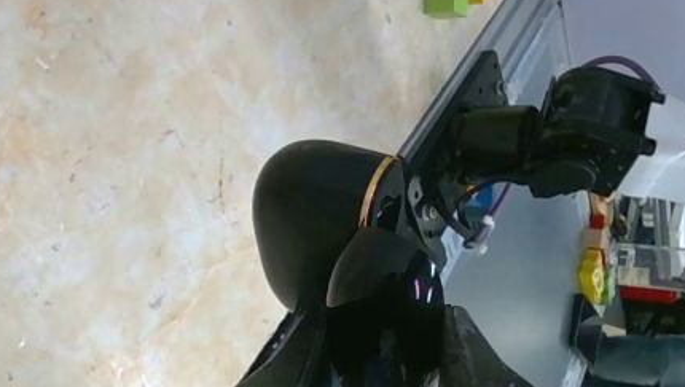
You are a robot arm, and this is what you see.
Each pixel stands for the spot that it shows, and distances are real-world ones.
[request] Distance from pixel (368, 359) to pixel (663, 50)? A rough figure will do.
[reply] around 755 mm
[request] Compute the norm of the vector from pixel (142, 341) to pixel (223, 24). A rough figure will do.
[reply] around 160 mm
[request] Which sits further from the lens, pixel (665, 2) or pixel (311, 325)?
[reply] pixel (665, 2)
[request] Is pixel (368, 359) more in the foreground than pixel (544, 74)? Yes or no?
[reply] yes
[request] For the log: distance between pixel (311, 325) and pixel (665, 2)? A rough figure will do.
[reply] around 734 mm
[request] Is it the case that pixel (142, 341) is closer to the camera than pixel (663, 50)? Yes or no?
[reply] yes
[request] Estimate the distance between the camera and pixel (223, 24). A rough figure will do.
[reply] around 355 mm
